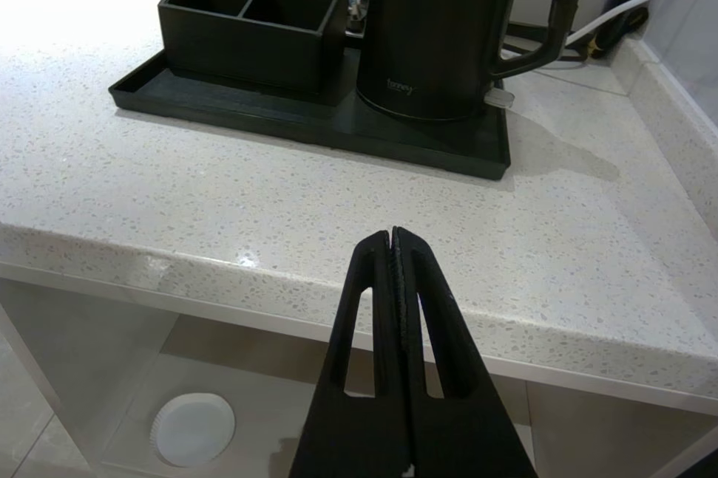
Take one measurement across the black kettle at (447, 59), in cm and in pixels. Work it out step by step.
Physical span ≈ 17.9 cm
Opposite edges: (360, 59), (555, 59)
Span in the image = 555 - 360 = 195 px
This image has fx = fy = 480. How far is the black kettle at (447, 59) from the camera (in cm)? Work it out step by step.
Depth = focal length * physical span / span in the image = 480 * 17.9 / 195 = 44.1 cm
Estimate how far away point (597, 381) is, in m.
0.32
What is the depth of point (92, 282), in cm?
31.7
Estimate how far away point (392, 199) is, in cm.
36.5
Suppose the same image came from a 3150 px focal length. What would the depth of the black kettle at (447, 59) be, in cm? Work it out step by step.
Depth = focal length * physical span / span in the image = 3150 * 17.9 / 195 = 289.2 cm
